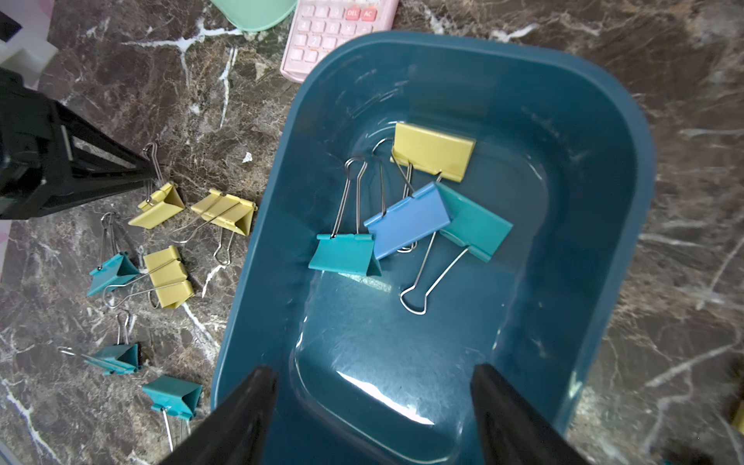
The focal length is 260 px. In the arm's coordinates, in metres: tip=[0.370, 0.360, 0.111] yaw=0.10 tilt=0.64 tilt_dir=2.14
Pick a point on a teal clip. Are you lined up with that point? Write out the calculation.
Teal clip: pixel (345, 252)
Going straight down, the gripper lands at: (412, 324)
Offset right in the picture ≈ -0.042 m
Offset up in the picture ≈ 0.046 m
Picture right, in the arm's axes = (cos(yaw), sin(yaw)) = (cos(0.10), sin(0.10)) = (0.995, 0.100)
Picture up, in the arm's axes = (-sin(yaw), cos(yaw)) = (-0.100, 0.995)
Move = offset right · picture right + offset up · picture up = -0.042 · (0.995, 0.100) + 0.046 · (-0.100, 0.995) = (-0.046, 0.042) m
New position = tip + move = (0.370, 0.360) + (-0.046, 0.042) = (0.324, 0.402) m
Length of the move = √((-0.046)² + 0.042²) = 0.062 m
Lined up (within 0.02 m)? 0.062 ≥ 0.02, so no
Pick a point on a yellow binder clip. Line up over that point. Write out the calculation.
Yellow binder clip: pixel (161, 205)
Going straight down, the gripper lands at: (412, 324)
Offset right in the picture ≈ -0.231 m
Offset up in the picture ≈ 0.086 m
Picture right, in the arm's axes = (cos(yaw), sin(yaw)) = (cos(0.10), sin(0.10)) = (0.995, 0.100)
Picture up, in the arm's axes = (-sin(yaw), cos(yaw)) = (-0.100, 0.995)
Move = offset right · picture right + offset up · picture up = -0.231 · (0.995, 0.100) + 0.086 · (-0.100, 0.995) = (-0.238, 0.062) m
New position = tip + move = (0.370, 0.360) + (-0.238, 0.062) = (0.132, 0.422) m
Length of the move = √((-0.238)² + 0.062²) = 0.246 m
Lined up before moving (within 0.02 m)? 0.246 ≥ 0.02, so no
